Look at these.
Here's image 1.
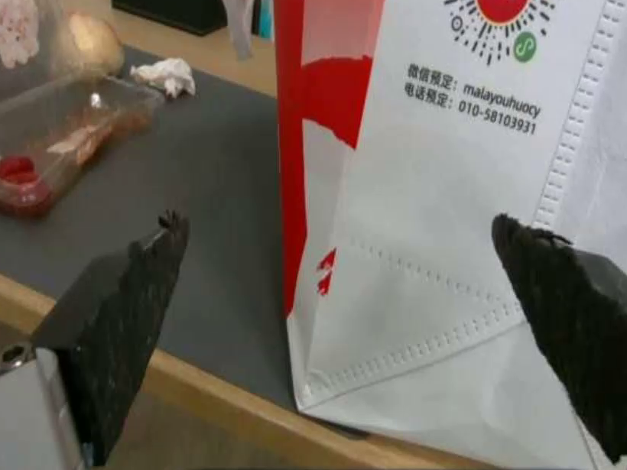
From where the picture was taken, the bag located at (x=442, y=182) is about 17cm away.
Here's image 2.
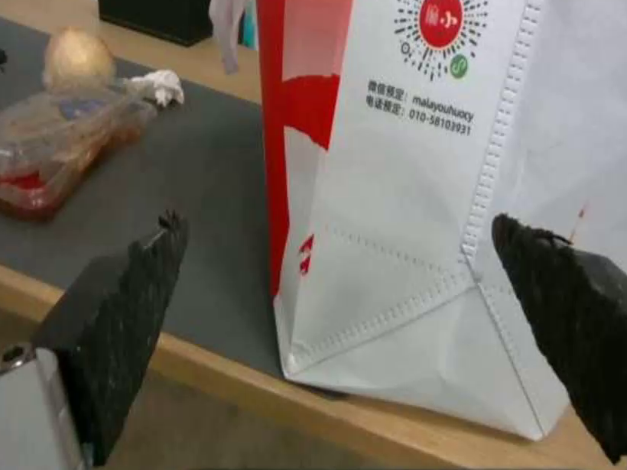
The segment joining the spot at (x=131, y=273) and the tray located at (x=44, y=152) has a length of 33cm.
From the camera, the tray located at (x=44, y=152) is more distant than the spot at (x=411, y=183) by 14cm.
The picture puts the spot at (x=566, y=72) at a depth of 19cm.
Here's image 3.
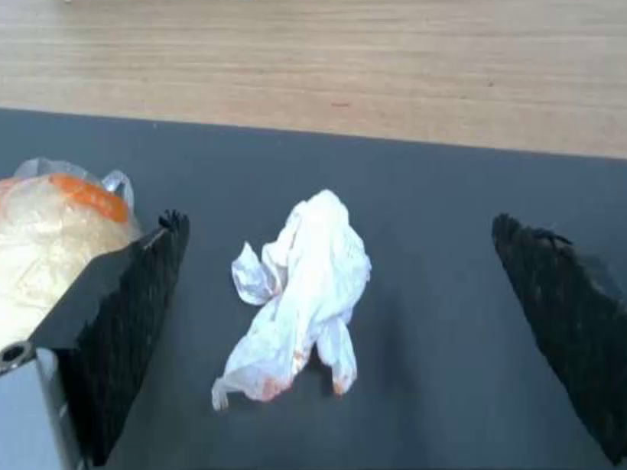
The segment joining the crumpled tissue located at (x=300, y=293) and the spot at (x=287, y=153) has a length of 10cm.
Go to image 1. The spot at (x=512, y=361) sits 19cm from the camera.
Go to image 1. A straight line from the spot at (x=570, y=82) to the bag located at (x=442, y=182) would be 6cm long.
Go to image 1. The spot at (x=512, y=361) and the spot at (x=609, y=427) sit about 12cm from each other.
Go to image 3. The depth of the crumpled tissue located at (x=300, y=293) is 14cm.
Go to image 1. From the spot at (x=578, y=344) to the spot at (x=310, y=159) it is 14cm.
